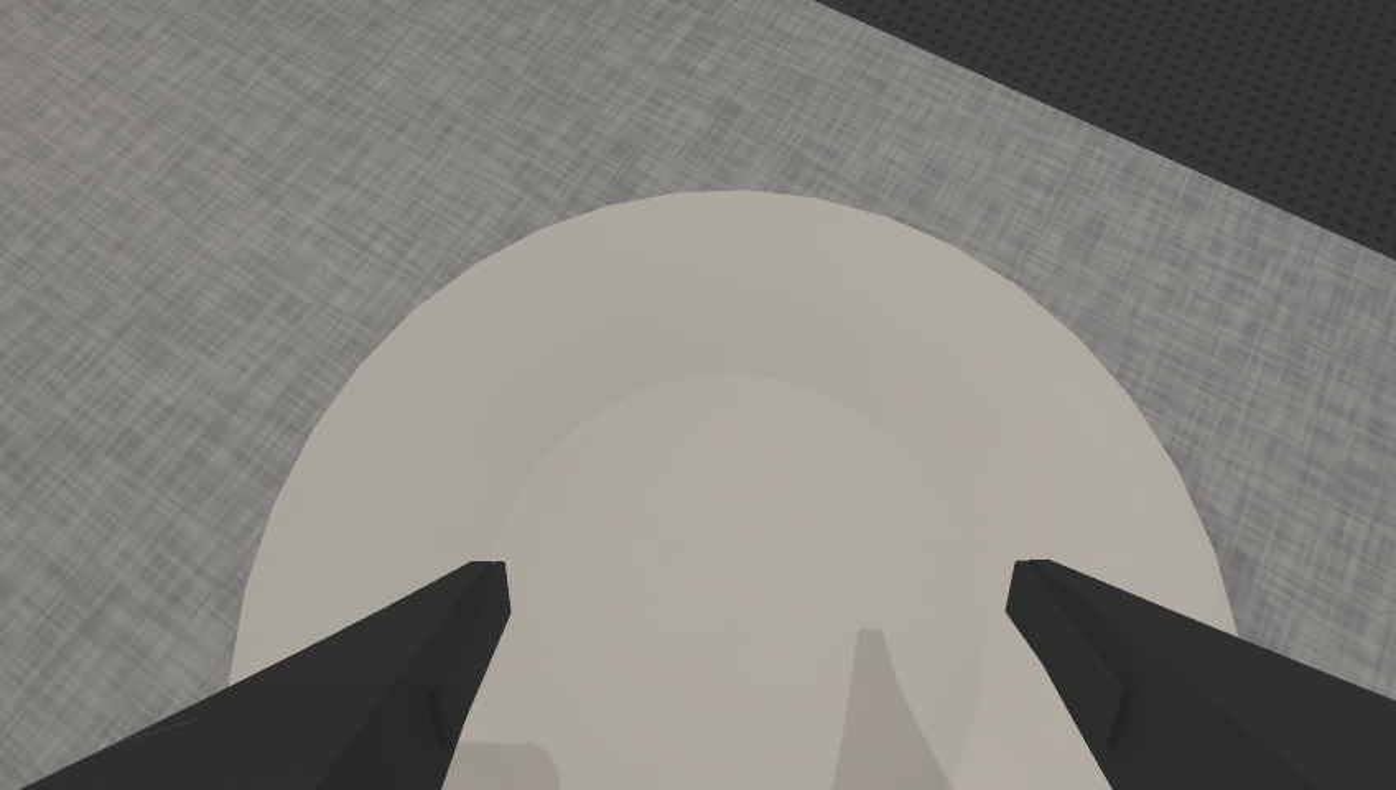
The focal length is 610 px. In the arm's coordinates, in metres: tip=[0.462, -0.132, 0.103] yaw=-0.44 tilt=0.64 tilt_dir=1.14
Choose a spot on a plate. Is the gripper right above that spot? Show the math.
Plate: at (736, 504)
Going straight down, the gripper lands at: (741, 584)
Gap right in the image ≈ -0.001 m
Gap up in the image ≈ 0.019 m
Image right, in the arm's axes = (cos(yaw), sin(yaw)) = (cos(-0.44), sin(-0.44)) = (0.905, -0.426)
Image up, in the arm's axes = (-sin(yaw), cos(yaw)) = (0.426, 0.905)
Move = gap right × image right + gap up × image up = -0.001 × (0.905, -0.426) + 0.019 × (0.426, 0.905) = (0.007, 0.018) m
Target = tip + move = (0.462, -0.132) + (0.007, 0.018) = (0.469, -0.114) m
Length of the move = √(0.007² + 0.018²) = 0.019 m
Lined up (within 0.02 m)? 0.019 < 0.02, so yes
